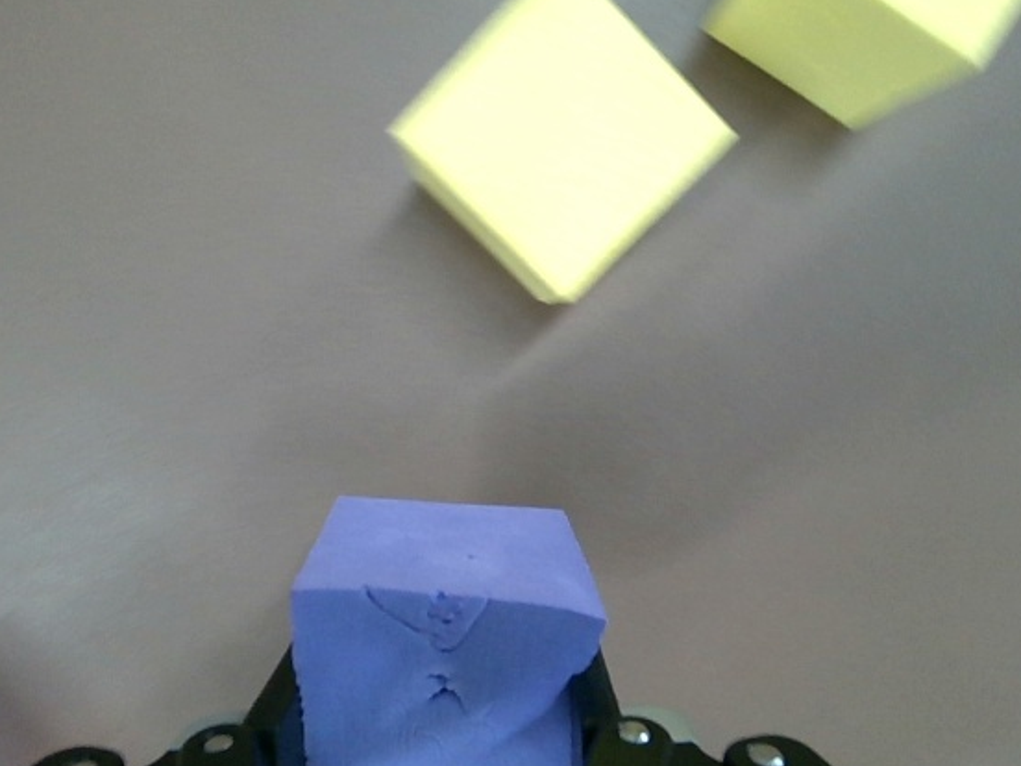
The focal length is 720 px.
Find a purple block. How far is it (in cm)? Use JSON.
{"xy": [446, 618], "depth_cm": 13.3}
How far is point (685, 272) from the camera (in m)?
0.245
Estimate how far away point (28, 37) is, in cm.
23.1
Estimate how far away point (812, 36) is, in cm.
20.3
